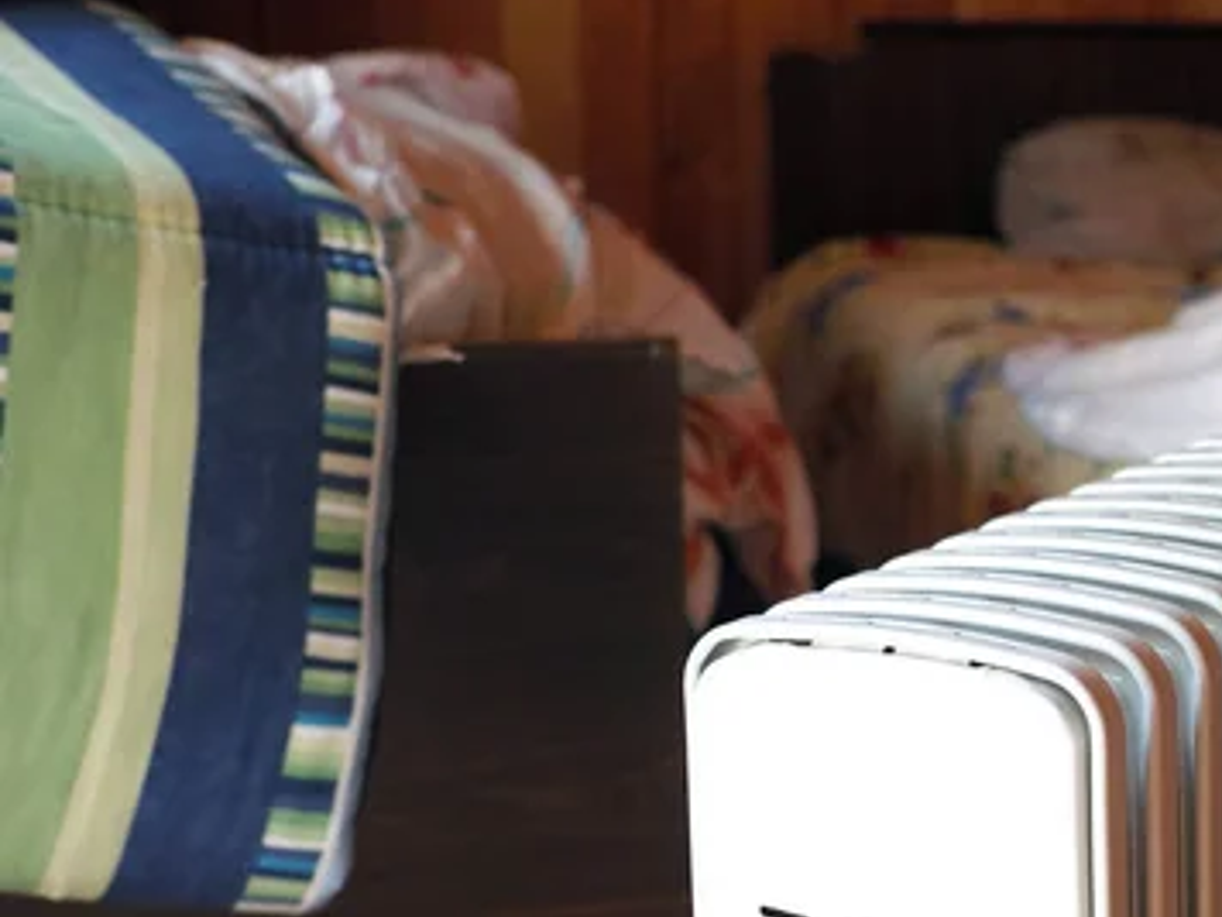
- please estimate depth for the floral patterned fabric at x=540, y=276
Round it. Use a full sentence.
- In this image, the depth of the floral patterned fabric at x=540, y=276 is roughly 3.9 m.
